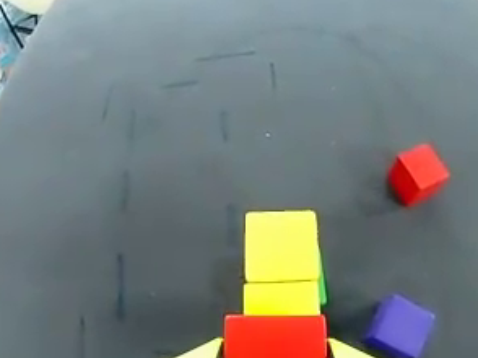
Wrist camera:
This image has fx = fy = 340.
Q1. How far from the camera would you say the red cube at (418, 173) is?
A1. It's roughly 22.4 centimetres from the lens.

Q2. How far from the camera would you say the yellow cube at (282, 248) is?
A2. It's roughly 14.2 centimetres from the lens.

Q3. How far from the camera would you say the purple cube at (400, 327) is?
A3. It's roughly 18.3 centimetres from the lens.

